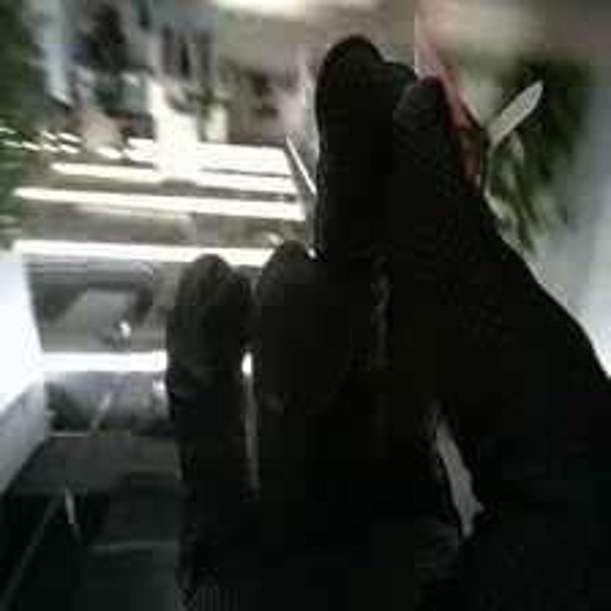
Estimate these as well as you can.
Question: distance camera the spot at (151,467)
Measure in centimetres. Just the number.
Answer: 318.0

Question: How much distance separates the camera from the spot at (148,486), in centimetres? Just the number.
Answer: 304.8

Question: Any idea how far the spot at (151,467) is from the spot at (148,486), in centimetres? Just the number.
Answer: 15.4

